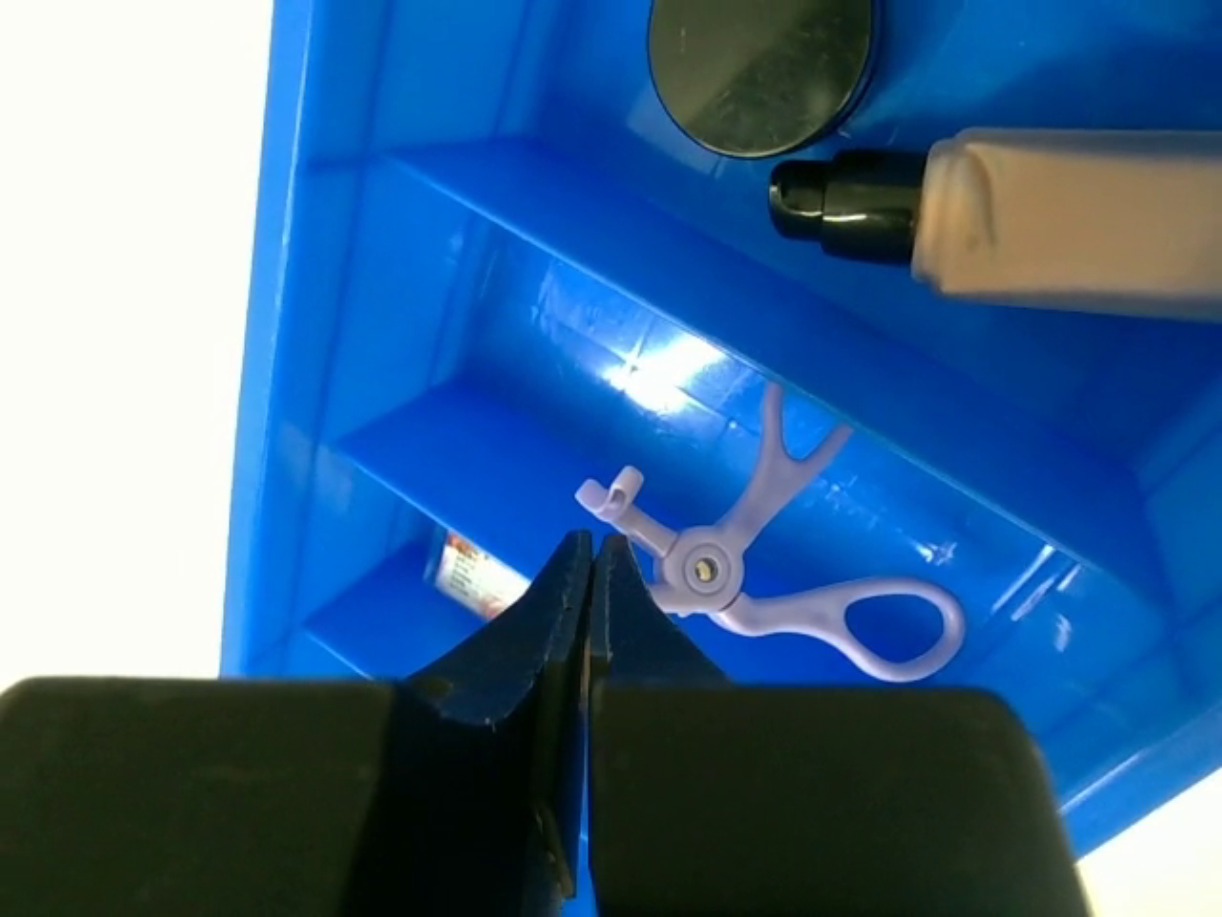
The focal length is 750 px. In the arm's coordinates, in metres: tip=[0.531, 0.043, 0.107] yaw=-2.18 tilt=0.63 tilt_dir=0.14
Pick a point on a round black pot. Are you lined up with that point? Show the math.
Round black pot: at (762, 67)
Where the gripper would land if lowered vertically: (638, 510)
Gap right in the image: about 0.012 m
Gap up in the image: about 0.088 m
Image right, in the arm's axes = (cos(yaw), sin(yaw)) = (cos(-2.18), sin(-2.18)) = (-0.572, -0.820)
Image up, in the arm's axes = (-sin(yaw), cos(yaw)) = (0.820, -0.572)
Move = gap right * image right + gap up * image up = 0.012 * (-0.572, -0.820) + 0.088 * (0.820, -0.572) = (0.065, -0.060) m
Target = tip + move = (0.531, 0.043) + (0.065, -0.060) = (0.596, -0.017) m
Length of the move = sqrt(0.065^2 + (-0.060)^2) = 0.088 m
Lined up (within 0.02 m)? 0.088 >= 0.02, so no
